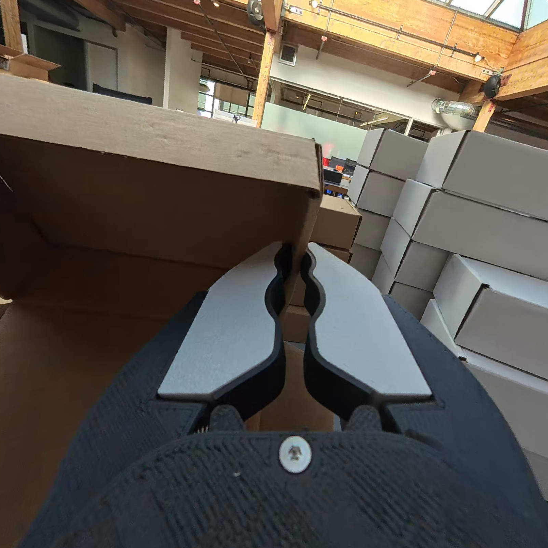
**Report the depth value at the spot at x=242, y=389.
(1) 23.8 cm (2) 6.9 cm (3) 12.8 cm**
(2)

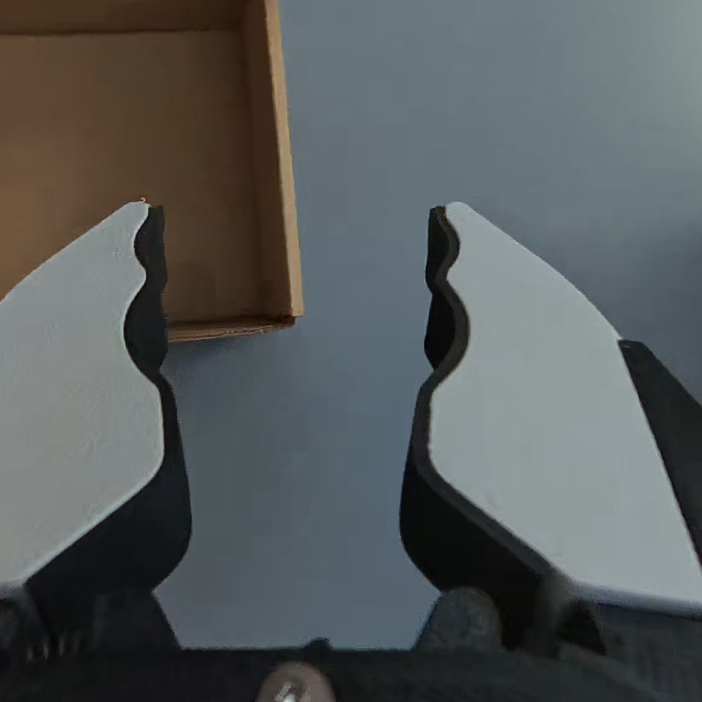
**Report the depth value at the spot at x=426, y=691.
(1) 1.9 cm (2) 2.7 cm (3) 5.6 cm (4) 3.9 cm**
(3)

